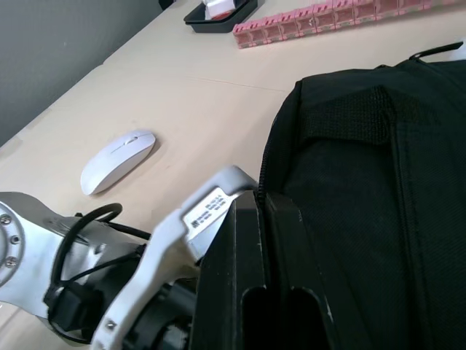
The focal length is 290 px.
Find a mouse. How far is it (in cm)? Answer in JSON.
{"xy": [120, 157], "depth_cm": 35.3}
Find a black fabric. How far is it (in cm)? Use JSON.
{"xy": [366, 147], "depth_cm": 12.2}
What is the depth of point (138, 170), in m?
0.34
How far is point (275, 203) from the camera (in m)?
0.08
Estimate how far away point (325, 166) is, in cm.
12.5
